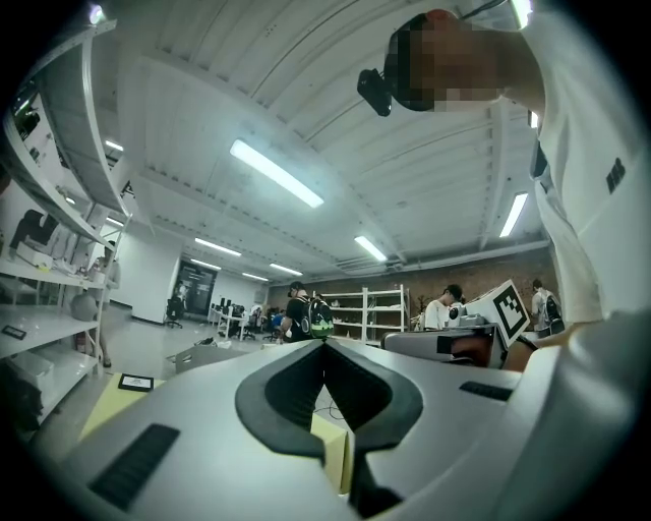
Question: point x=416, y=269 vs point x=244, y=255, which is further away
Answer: point x=244, y=255

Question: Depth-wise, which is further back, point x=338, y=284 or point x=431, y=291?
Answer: point x=338, y=284

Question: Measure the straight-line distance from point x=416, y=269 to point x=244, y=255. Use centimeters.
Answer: 512

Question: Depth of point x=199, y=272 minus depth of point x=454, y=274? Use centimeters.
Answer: 162

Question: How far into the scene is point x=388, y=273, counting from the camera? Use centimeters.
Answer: 435

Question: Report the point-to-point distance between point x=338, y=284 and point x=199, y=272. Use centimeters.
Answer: 513

